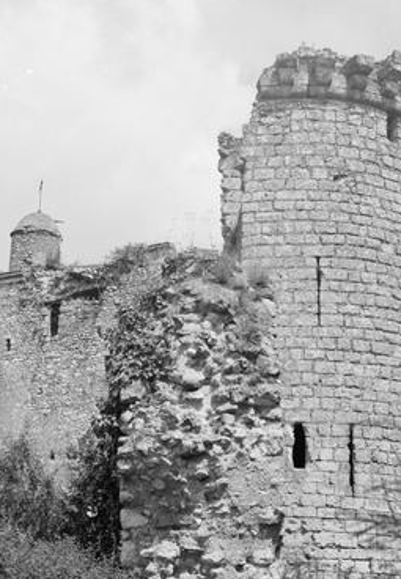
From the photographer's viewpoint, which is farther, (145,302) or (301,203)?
(301,203)

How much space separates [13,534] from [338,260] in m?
5.75

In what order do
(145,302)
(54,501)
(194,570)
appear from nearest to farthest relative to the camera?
(194,570) → (145,302) → (54,501)

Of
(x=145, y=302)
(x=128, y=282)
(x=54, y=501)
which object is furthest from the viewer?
(x=128, y=282)

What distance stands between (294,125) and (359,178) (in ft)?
3.80

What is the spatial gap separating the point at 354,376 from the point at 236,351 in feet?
12.4

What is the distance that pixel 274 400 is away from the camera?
10.4m

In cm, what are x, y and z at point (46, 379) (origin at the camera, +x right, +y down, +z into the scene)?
(-396, 232, 2792)

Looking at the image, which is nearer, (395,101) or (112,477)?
(112,477)

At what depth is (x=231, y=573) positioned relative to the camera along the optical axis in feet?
31.8

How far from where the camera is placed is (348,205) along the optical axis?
14785 millimetres

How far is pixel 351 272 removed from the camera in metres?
14.4

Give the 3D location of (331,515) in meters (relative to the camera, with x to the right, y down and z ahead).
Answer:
(1.60, 2.77, 13.27)

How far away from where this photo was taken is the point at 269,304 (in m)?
11.3

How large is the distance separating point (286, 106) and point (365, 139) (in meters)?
1.19

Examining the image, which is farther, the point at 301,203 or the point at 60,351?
the point at 60,351

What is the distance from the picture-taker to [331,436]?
1360cm

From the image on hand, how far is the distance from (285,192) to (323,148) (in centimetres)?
86

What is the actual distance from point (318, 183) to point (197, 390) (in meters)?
5.24

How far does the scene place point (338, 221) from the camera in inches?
577

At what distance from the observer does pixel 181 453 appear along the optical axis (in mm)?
10108

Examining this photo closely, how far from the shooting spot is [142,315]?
37.4 ft

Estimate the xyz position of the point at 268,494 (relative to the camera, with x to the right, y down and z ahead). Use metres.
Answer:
(0.63, 1.90, 10.04)
